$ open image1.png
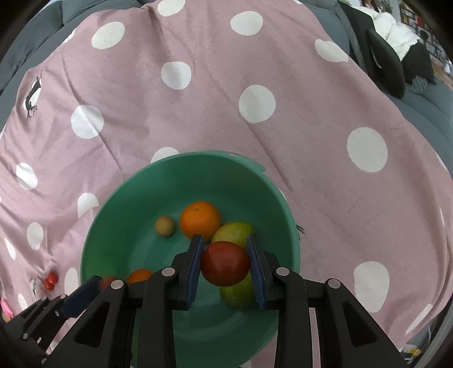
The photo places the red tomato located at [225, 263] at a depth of 0.096 metres.
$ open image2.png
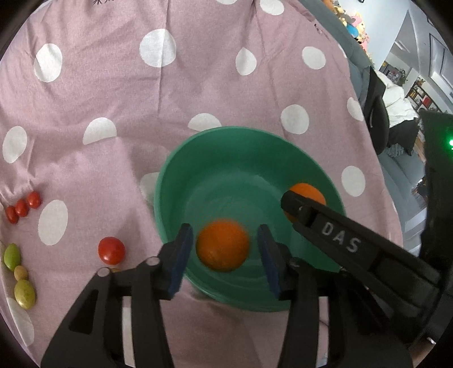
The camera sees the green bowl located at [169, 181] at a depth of 0.155 metres.
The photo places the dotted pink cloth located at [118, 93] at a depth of 0.218 metres.
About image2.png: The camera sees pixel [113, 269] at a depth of 0.138 metres.
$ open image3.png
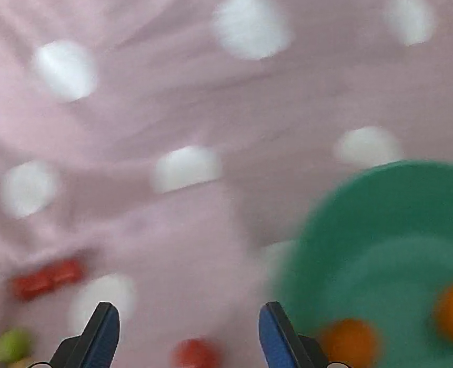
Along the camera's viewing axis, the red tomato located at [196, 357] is 0.195 metres out.
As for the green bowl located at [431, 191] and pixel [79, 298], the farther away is pixel [79, 298].
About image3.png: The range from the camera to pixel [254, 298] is 0.216 metres.
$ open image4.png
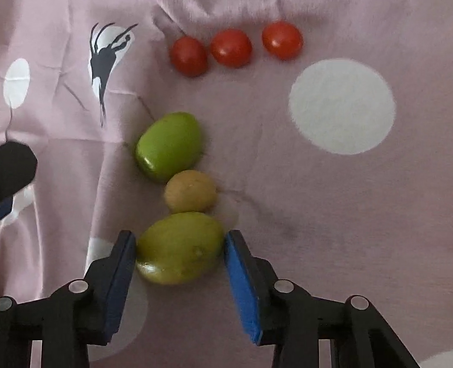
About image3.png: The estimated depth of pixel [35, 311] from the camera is 0.289 metres.
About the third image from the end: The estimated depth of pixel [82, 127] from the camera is 0.217 metres.
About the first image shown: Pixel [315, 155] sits 0.223 metres from the camera.
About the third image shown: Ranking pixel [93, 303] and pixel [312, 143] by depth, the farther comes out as pixel [312, 143].
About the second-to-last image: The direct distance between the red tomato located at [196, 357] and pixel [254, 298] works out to 0.057 metres.
